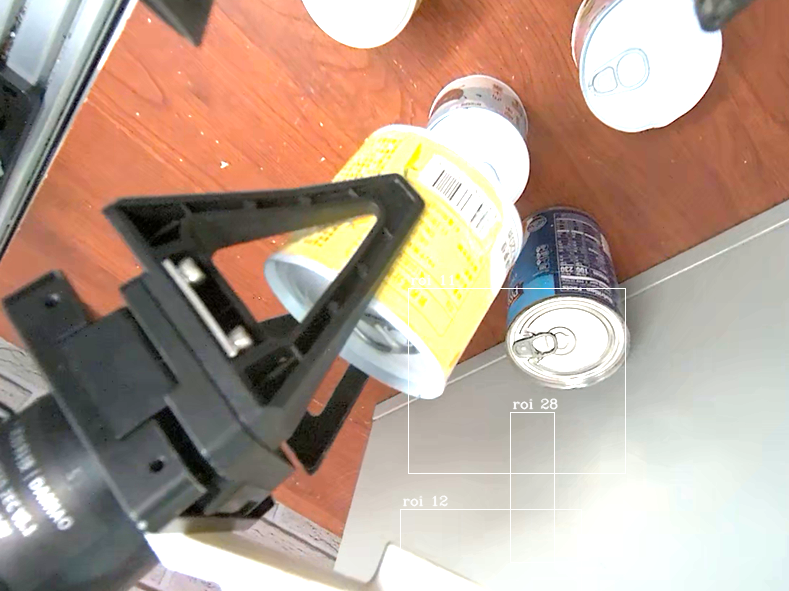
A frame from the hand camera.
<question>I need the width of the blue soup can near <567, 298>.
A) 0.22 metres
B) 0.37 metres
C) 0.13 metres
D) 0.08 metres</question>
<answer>D</answer>
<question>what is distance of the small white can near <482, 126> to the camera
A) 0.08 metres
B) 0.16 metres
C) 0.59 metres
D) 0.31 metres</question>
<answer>D</answer>
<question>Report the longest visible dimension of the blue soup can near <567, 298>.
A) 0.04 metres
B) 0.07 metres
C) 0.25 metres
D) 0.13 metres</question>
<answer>D</answer>
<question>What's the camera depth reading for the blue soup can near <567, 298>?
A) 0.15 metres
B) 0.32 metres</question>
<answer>B</answer>
